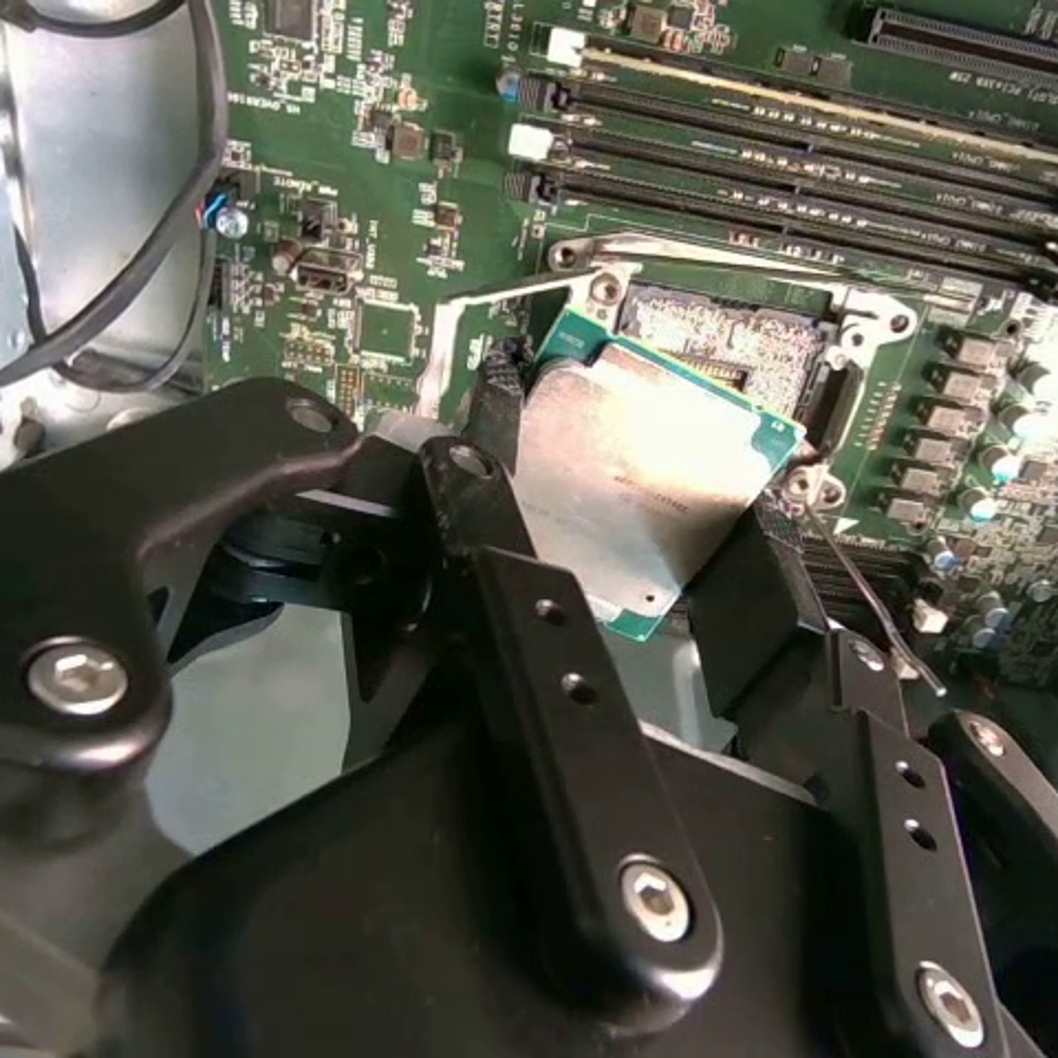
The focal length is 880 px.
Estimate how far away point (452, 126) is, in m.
0.216
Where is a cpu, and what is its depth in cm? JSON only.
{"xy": [655, 441], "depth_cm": 14.7}
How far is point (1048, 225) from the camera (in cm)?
22.5
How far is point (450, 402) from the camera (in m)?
0.255
